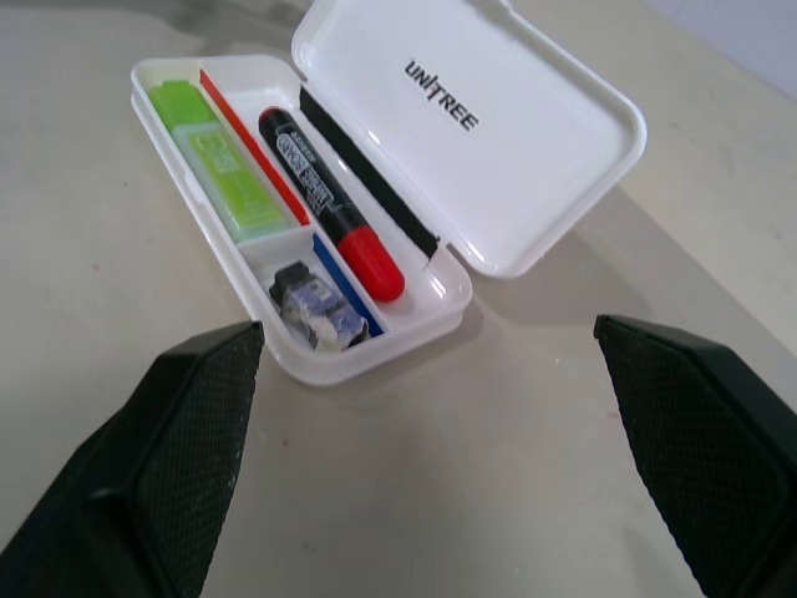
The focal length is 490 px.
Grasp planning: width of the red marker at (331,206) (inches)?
0.7 in
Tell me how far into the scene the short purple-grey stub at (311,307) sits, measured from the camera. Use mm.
183 mm
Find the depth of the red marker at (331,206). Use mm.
217 mm
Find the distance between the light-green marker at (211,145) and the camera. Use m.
0.217 m
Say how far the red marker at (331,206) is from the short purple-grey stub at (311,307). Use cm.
5.5 cm
